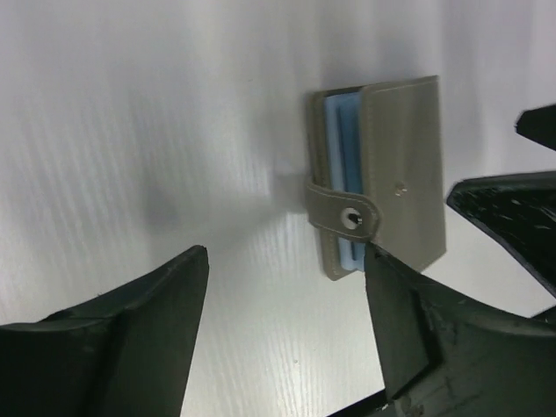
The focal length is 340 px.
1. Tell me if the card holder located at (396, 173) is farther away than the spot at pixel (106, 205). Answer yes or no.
yes
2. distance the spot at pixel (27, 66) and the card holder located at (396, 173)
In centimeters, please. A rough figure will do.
16 cm
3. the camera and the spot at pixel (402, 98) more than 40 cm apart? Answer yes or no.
no
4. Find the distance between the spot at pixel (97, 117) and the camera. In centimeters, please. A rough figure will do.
14 cm
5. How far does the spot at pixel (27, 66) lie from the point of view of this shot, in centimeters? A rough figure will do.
13 cm
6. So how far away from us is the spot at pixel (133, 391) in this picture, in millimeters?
82 mm
